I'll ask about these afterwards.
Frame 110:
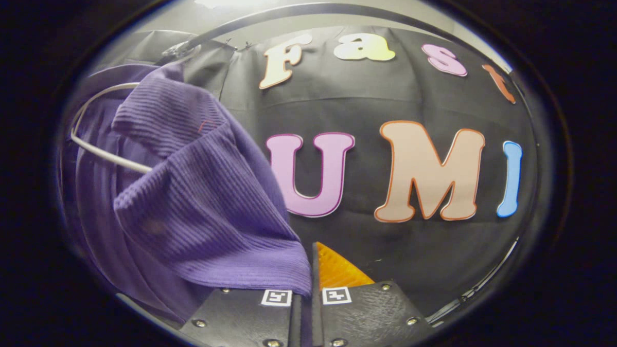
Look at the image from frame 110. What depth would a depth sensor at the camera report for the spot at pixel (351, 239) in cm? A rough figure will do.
44 cm

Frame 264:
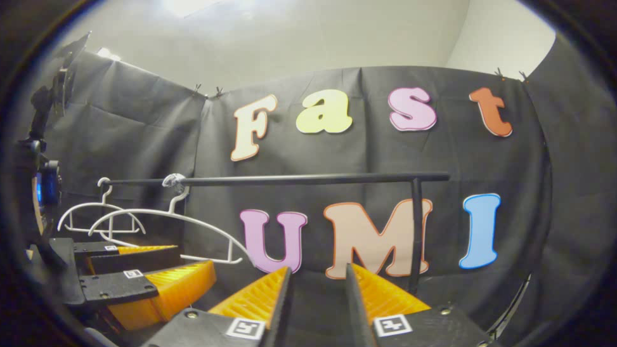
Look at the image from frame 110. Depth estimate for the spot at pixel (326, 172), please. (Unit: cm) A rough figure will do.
48 cm

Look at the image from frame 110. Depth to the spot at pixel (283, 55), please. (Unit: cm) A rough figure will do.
60 cm

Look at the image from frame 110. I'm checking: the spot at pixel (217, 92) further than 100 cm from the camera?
Nope

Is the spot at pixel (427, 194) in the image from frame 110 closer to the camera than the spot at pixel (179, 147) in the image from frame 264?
Yep

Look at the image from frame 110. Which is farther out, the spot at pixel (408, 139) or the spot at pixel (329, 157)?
The spot at pixel (329, 157)

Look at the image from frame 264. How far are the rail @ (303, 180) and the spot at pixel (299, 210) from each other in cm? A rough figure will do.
41 cm

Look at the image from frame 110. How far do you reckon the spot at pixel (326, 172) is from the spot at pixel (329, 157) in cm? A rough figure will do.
5 cm

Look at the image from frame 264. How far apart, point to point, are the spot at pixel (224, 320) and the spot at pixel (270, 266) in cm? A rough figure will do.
74 cm

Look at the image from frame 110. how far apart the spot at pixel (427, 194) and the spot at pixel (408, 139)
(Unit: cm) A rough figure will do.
17 cm

